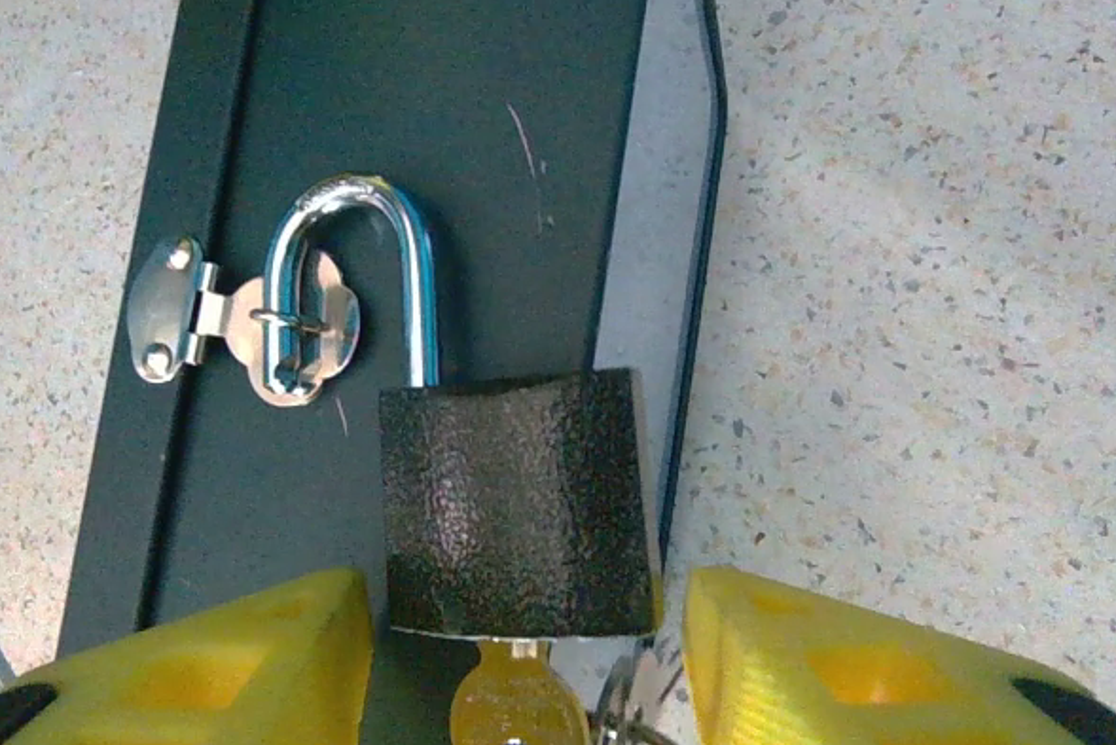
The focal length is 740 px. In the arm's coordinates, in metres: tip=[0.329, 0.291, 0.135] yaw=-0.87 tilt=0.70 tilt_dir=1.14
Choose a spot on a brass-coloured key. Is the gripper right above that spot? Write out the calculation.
Brass-coloured key: pixel (516, 723)
Spot straight below the gripper: (525, 605)
Gap right in the image ≈ 0.002 m
Gap up in the image ≈ -0.012 m
Image right, in the arm's axes = (cos(yaw), sin(yaw)) = (cos(-0.87), sin(-0.87)) = (0.645, -0.764)
Image up, in the arm's axes = (-sin(yaw), cos(yaw)) = (0.764, 0.645)
Move = gap right · image right + gap up · image up = 0.002 · (0.645, -0.764) + (-0.012) · (0.764, 0.645) = (-0.008, -0.009) m
Goal = tip + move = (0.329, 0.291) + (-0.008, -0.009) = (0.321, 0.282) m
Distance to move = √((-0.008)² + (-0.009)²) = 0.012 m
Lined up (within 0.02 m)? 0.012 < 0.02, so yes
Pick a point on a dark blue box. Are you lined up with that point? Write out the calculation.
Dark blue box: pixel (434, 36)
Spot straight below the gripper: (525, 605)
Gap right in the image ≈ -0.011 m
Gap up in the image ≈ 0.077 m
Image right, in the arm's axes = (cos(yaw), sin(yaw)) = (cos(-0.87), sin(-0.87)) = (0.645, -0.764)
Image up, in the arm's axes = (-sin(yaw), cos(yaw)) = (0.764, 0.645)
Move = gap right · image right + gap up · image up = -0.011 · (0.645, -0.764) + 0.077 · (0.764, 0.645) = (0.052, 0.058) m
Goal = tip + move = (0.329, 0.291) + (0.052, 0.058) = (0.381, 0.349) m
Distance to move = √(0.052² + 0.058²) = 0.078 m
Lined up (within 0.02 m)? 0.078 ≥ 0.02, so no
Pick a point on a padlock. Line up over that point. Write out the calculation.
Padlock: pixel (512, 503)
Spot straight below the gripper: (525, 605)
Gap right in the image ≈ 0.003 m
Gap up in the image ≈ 0.013 m
Image right, in the arm's axes = (cos(yaw), sin(yaw)) = (cos(-0.87), sin(-0.87)) = (0.645, -0.764)
Image up, in the arm's axes = (-sin(yaw), cos(yaw)) = (0.764, 0.645)
Move = gap right · image right + gap up · image up = 0.003 · (0.645, -0.764) + 0.013 · (0.764, 0.645) = (0.012, 0.006) m
Goal = tip + move = (0.329, 0.291) + (0.012, 0.006) = (0.341, 0.297) m
Distance to move = √(0.012² + 0.006²) = 0.013 m
Already lined up (within 0.02 m)? 0.013 < 0.02, so yes
